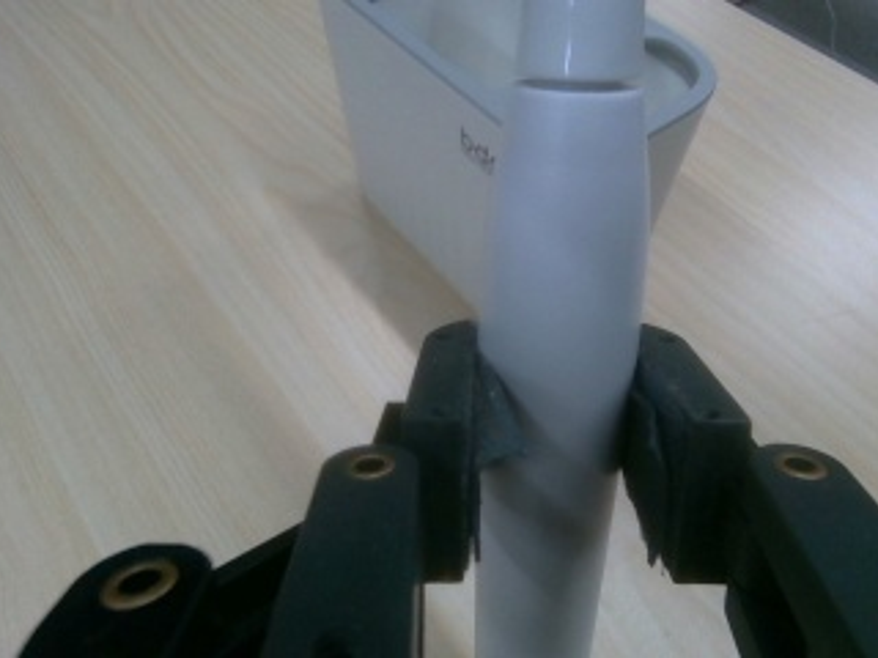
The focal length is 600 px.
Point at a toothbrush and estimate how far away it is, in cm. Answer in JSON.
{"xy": [569, 226], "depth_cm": 7.9}
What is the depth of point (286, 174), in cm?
31.2
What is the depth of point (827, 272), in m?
0.297
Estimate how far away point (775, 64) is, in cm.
39.5
